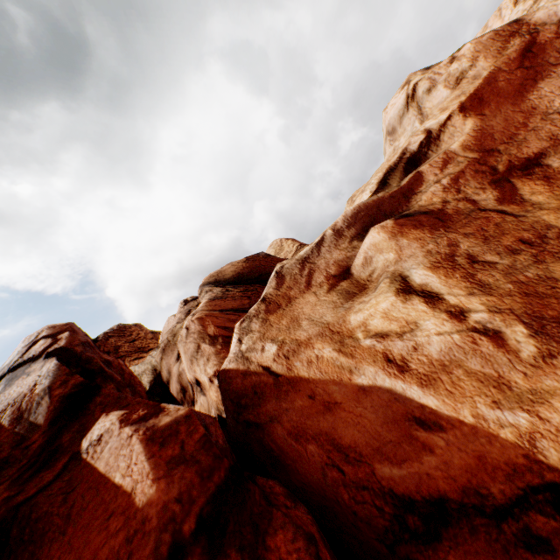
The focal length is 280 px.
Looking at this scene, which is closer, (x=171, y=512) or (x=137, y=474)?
(x=171, y=512)

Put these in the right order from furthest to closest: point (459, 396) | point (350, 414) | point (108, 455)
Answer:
point (350, 414)
point (459, 396)
point (108, 455)

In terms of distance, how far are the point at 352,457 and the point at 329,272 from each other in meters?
4.01

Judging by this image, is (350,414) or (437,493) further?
(350,414)

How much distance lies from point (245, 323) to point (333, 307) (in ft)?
7.76

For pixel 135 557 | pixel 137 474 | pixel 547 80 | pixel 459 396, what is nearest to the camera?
pixel 135 557

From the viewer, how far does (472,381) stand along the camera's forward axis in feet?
14.1

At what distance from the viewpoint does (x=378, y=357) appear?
5160 millimetres

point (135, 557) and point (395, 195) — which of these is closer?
point (135, 557)

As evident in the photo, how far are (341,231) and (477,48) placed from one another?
510cm

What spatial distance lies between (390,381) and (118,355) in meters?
37.5

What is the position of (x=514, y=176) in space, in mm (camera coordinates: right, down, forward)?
(4959, -2189, 5910)

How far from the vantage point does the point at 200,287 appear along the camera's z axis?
15.0 meters

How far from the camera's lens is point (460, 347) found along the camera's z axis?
4.55m

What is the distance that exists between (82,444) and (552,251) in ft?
26.0

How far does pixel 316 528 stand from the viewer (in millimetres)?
3438

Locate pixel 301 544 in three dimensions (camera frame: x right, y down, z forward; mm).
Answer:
(224, 2762, 2922)

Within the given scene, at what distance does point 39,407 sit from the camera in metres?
4.21

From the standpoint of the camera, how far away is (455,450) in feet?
13.1

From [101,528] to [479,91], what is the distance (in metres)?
9.78

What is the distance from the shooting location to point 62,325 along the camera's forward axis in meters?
6.59

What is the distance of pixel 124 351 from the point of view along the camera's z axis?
35.2 meters

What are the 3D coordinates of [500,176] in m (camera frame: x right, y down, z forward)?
(4.71, -2.22, 6.00)
